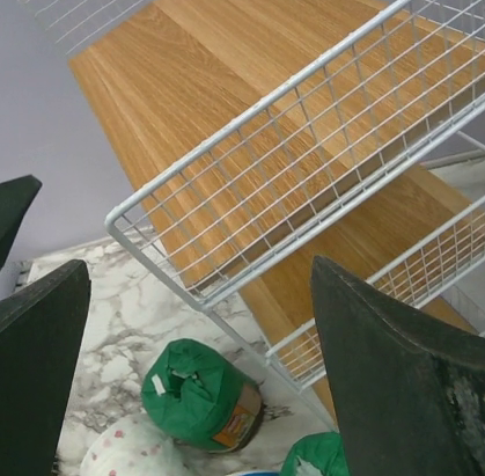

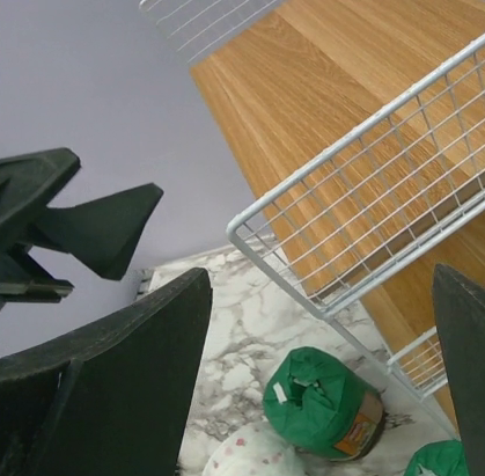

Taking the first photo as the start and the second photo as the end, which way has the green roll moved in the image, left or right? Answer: right
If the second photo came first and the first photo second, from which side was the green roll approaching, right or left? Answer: right
